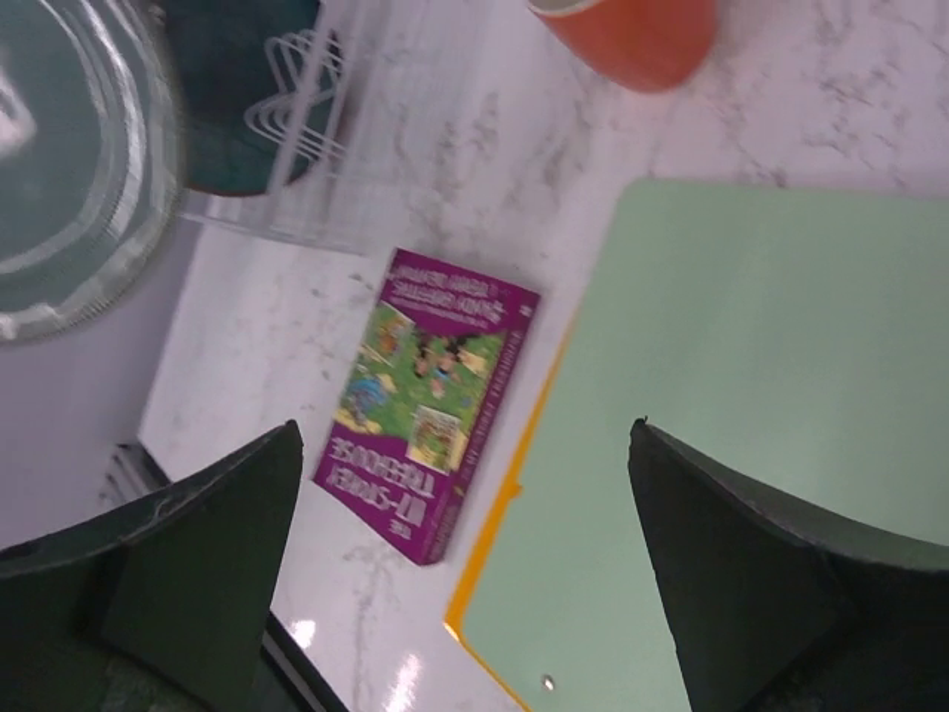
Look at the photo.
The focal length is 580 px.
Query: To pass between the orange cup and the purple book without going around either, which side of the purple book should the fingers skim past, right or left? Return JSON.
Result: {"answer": "right"}
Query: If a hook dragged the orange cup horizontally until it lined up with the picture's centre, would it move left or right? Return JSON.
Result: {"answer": "left"}
